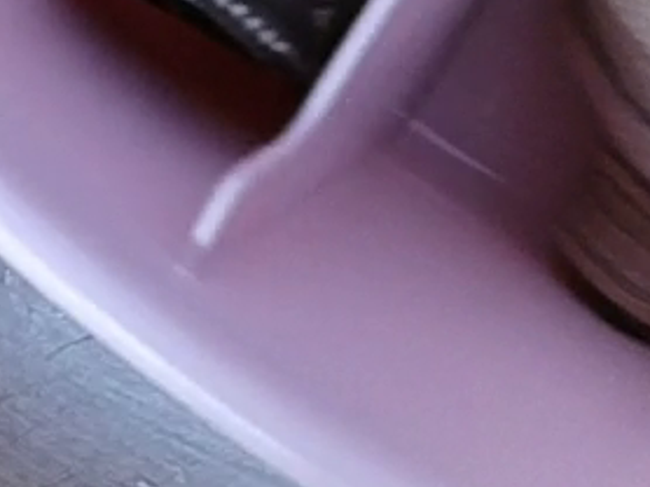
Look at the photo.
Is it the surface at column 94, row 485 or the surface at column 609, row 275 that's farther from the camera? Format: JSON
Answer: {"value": "surface at column 94, row 485"}
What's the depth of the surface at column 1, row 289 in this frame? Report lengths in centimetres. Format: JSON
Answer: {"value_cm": 16.3}
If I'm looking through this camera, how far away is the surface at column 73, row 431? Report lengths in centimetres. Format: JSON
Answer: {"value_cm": 16.6}
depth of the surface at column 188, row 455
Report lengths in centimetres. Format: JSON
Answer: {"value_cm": 15.9}
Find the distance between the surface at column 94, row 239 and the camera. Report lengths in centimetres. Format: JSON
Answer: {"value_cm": 5.6}
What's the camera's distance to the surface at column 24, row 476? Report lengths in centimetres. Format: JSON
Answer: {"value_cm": 17.3}
